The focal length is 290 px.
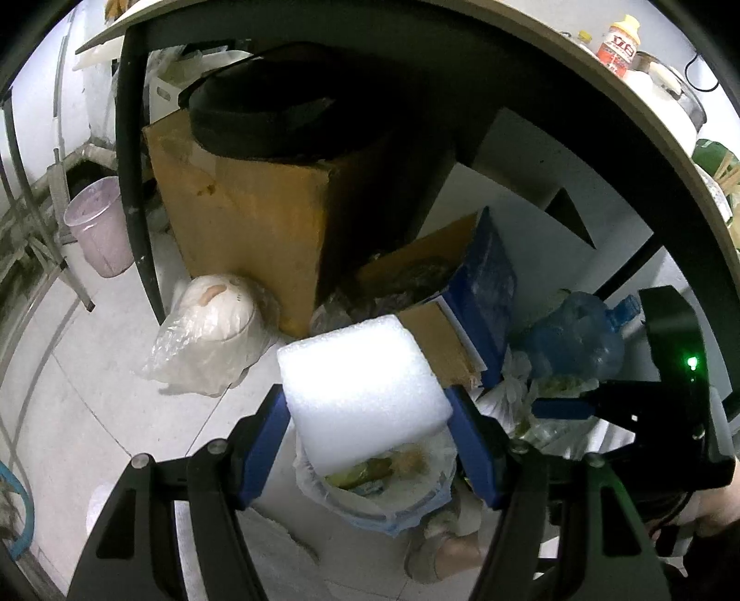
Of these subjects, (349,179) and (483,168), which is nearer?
(349,179)

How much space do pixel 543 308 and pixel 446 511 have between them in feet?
1.756

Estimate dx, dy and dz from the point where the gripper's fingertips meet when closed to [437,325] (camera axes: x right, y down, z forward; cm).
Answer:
(8.6, -2.4, 20.5)

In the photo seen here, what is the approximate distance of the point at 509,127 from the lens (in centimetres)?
57.4

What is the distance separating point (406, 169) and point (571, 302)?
1.750 feet

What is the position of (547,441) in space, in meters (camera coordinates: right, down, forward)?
(0.331, 0.228, 0.404)

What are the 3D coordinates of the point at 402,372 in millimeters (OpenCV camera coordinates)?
(15, 23, 113)

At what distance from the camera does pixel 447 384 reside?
0.401 metres

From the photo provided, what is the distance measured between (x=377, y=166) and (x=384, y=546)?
2.589ft

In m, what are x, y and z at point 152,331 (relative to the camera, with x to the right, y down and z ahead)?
(-0.580, 0.042, 0.614)

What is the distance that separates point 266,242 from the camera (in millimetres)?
472

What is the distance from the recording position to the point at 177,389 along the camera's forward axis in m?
0.562

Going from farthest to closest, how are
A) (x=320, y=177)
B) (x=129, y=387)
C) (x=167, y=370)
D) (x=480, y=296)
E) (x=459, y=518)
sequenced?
(x=129, y=387)
(x=459, y=518)
(x=167, y=370)
(x=480, y=296)
(x=320, y=177)

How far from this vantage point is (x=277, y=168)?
0.323 m

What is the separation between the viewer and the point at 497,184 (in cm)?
42.6

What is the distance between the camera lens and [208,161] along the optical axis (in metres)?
0.338

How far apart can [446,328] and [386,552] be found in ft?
1.776

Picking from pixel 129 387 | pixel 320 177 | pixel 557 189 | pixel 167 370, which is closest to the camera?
pixel 320 177

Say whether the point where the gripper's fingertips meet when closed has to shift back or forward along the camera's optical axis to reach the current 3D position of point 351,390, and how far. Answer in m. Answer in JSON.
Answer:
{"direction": "back", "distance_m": 0.023}

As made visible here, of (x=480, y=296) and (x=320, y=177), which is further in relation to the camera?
(x=480, y=296)

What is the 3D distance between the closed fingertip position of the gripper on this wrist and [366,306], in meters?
0.512

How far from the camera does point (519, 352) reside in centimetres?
55.3

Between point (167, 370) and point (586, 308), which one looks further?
point (586, 308)

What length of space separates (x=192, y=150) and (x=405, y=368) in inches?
17.87

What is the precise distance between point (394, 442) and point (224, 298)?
0.493 m

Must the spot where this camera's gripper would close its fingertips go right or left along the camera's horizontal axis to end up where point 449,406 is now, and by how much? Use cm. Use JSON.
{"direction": "right", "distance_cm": 3.3}

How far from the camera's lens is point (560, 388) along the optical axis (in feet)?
1.633
